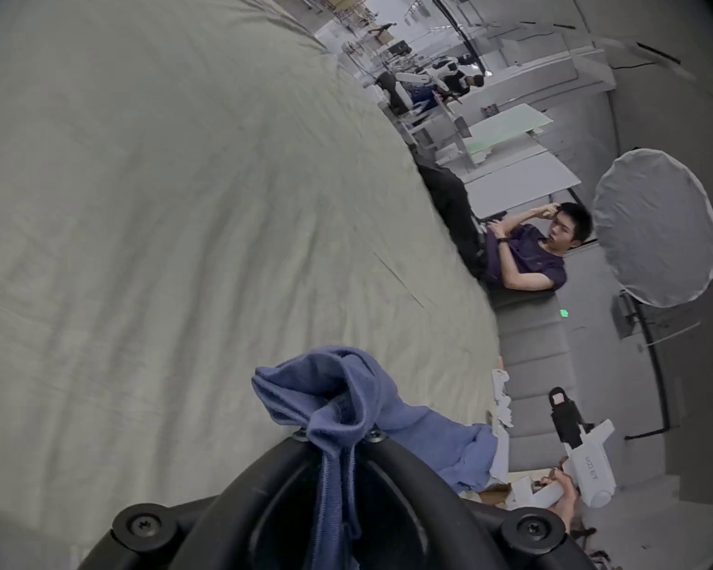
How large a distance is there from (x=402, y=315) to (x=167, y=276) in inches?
14.15

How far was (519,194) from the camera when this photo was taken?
8.737 feet

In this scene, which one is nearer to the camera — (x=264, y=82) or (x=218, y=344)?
(x=218, y=344)

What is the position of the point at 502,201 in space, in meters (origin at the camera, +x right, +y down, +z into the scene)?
(1.730, -1.009, 2.790)

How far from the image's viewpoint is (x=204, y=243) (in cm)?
19.6

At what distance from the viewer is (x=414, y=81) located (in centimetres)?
317.6

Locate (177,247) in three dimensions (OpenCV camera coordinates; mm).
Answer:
(-137, -31, 175)

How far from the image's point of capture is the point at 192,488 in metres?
0.121

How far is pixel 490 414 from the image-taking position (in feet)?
2.590

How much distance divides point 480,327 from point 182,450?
1.016 m

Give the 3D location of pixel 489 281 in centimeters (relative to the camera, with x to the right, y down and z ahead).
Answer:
(60.8, -2.4, 112.7)

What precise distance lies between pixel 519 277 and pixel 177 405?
1.238m

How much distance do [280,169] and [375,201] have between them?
24.4 cm

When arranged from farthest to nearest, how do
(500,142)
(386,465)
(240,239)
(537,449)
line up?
(500,142), (537,449), (240,239), (386,465)

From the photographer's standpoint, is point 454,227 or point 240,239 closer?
point 240,239

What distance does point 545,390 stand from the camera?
2.933 ft

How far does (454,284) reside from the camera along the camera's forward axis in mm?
814

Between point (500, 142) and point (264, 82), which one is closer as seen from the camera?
point (264, 82)

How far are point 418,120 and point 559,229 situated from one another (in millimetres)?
3893

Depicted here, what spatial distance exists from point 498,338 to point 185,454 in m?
1.340

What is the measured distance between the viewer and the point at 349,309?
32.9 centimetres

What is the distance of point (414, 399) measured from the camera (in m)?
0.395

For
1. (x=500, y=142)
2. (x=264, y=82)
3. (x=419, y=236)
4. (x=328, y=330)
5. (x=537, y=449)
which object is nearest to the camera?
(x=328, y=330)
